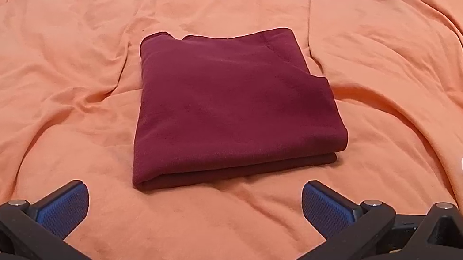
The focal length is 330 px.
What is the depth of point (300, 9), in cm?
67.1
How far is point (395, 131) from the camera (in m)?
0.331
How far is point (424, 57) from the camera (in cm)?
49.2
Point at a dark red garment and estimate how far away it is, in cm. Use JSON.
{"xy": [226, 107], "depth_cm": 34.1}
